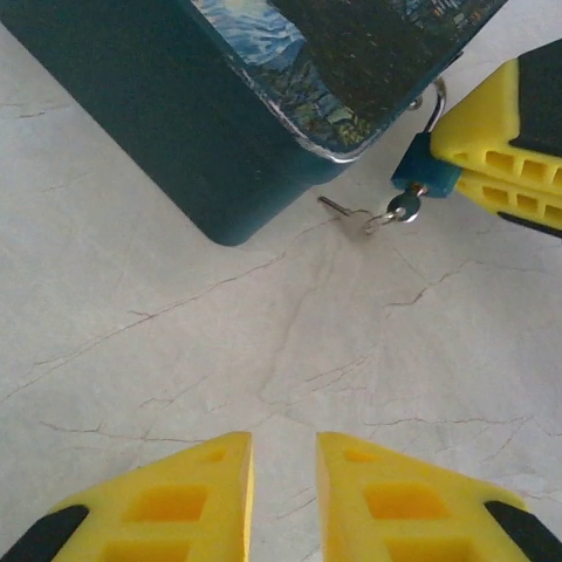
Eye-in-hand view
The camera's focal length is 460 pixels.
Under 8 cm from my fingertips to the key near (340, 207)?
nope

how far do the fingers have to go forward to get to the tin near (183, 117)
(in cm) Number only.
7.5

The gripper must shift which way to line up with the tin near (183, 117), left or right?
left

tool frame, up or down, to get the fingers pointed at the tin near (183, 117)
up

